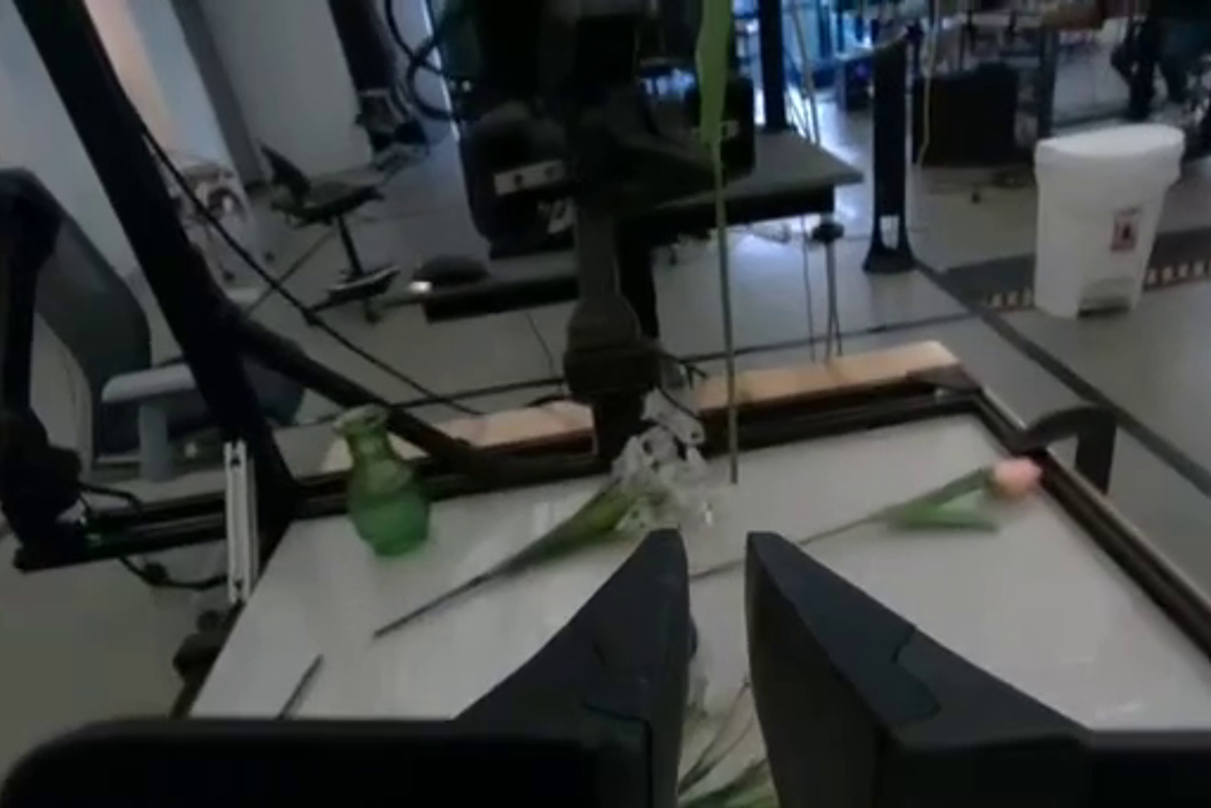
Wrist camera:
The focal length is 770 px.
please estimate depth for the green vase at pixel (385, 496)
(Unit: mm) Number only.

684

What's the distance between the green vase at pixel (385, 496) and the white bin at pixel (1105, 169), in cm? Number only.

277.9

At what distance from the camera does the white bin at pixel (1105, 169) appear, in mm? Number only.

2589

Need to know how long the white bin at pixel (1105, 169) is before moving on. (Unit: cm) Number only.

65.0

